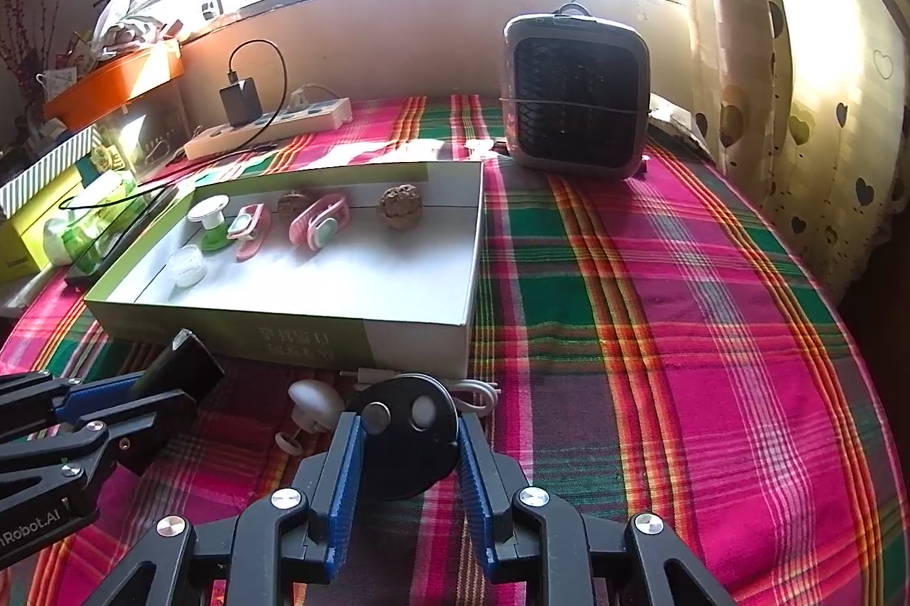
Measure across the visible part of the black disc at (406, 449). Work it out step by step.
Real span ≈ 3.8 cm
Edges: (397, 376), (413, 495)
Span in the image = √((413 − 397)² + (495 − 376)²) = 120 px
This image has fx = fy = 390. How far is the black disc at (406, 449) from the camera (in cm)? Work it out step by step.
Distance from the camera = focal length × real span / span in the image = 390 × 3.8 / 120 = 12.3 cm
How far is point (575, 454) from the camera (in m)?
0.131
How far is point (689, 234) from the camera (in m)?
0.214
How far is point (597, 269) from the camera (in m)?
0.197
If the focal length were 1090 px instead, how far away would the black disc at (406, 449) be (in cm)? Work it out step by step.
Distance from the camera = focal length × real span / span in the image = 1090 × 3.8 / 120 = 34.5 cm
